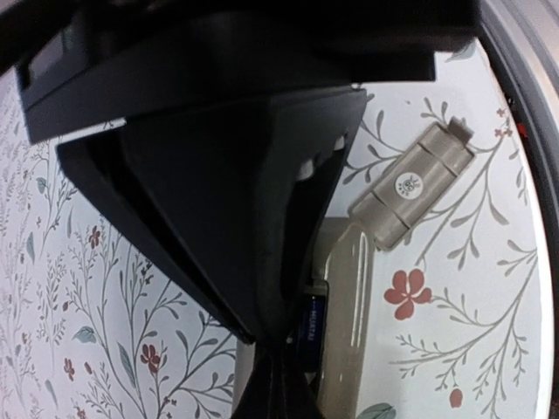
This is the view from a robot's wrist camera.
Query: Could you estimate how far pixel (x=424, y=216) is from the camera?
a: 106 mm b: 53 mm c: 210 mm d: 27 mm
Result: a
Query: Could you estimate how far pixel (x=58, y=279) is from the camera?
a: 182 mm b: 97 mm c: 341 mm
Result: a
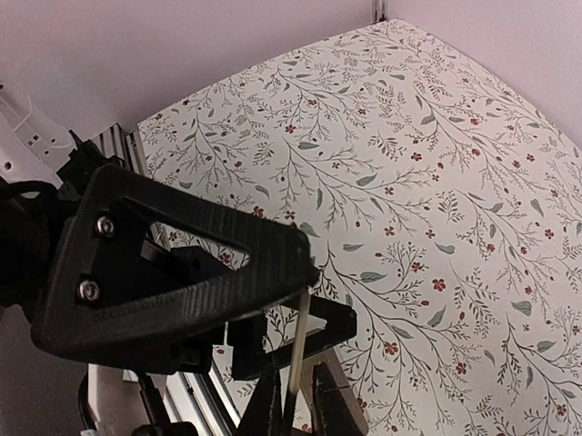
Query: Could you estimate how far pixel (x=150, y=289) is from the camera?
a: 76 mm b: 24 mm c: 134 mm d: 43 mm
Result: c
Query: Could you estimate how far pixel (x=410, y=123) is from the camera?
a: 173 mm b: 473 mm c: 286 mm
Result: b
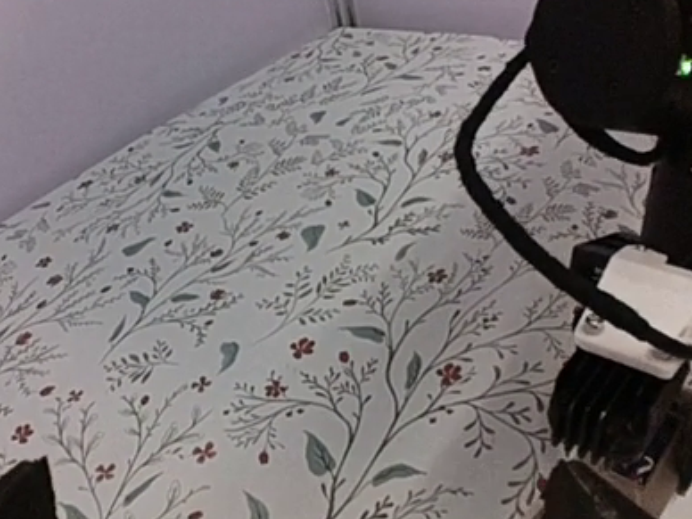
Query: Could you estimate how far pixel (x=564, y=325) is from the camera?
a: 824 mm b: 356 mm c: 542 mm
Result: b
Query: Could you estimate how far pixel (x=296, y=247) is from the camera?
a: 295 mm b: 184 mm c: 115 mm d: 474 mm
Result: d
